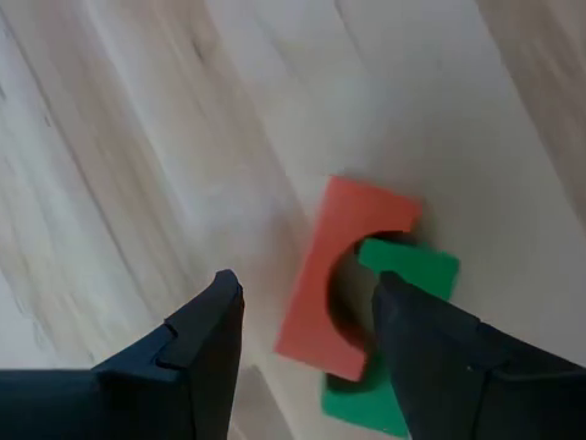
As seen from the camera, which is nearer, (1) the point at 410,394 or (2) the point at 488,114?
(1) the point at 410,394

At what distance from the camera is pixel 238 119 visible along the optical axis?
0.153 metres

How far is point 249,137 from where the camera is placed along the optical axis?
0.502ft

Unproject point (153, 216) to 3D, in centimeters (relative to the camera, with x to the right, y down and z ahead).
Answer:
(-5.7, -0.1, 15.8)

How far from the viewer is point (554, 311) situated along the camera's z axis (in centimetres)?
14.9

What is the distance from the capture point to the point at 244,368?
159 mm

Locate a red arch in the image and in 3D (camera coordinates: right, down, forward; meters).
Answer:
(313, 286), at (0.006, 0.021, 0.126)

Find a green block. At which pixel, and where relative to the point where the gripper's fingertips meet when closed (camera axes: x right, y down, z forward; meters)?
(423, 267), offset (0.035, -0.006, 0.011)

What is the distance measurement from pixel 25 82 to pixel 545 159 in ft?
0.675

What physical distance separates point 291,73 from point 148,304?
0.357 feet

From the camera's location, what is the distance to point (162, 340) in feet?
0.215

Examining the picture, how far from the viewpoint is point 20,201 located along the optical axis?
6.39 inches

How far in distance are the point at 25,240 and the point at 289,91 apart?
0.424 ft

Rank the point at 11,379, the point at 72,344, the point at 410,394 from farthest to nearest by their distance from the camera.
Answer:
the point at 72,344 → the point at 410,394 → the point at 11,379

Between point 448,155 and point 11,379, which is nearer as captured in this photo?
point 11,379

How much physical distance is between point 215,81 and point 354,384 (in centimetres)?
12.0

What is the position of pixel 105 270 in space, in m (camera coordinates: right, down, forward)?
(-0.079, 0.021, 0.161)

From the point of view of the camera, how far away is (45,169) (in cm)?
16.1

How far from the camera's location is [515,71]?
0.144 meters
